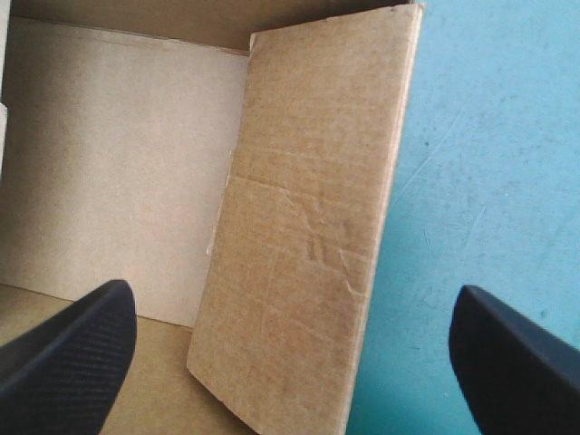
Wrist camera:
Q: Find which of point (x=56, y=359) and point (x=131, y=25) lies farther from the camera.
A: point (x=131, y=25)
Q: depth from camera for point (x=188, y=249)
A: 28.6cm
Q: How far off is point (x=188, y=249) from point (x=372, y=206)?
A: 17.0cm
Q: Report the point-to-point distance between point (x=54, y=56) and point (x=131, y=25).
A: 6.2cm
